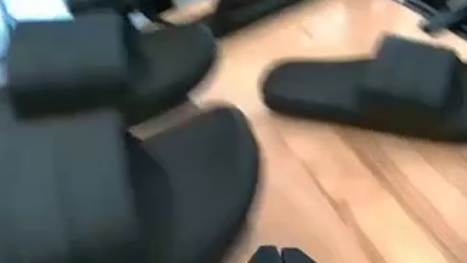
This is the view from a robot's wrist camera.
In the real scene, the strap seen at (412, 80) and the dark slide seen at (84, 240) are separated by 334mm, point to point.
Between the dark slide seen at (84, 240) and the strap seen at (412, 80), the greater distance from the camera belongs to the strap.
The span of the strap seen at (412, 80) from edge to edge is 78mm.
